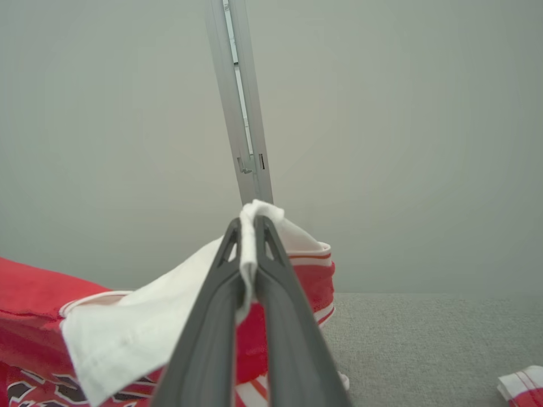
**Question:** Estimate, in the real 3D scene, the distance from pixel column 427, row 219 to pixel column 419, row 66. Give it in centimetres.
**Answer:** My estimate is 27.3 centimetres.

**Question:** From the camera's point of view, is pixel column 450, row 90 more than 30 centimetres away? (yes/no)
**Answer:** yes

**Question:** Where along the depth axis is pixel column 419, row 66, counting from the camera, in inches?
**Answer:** Estimated at 17.5 inches.

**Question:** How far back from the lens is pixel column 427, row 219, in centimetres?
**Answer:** 55.6 centimetres from the camera.

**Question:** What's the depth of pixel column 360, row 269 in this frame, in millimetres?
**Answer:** Approximately 623 millimetres.

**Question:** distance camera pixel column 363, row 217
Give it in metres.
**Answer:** About 0.571 metres.

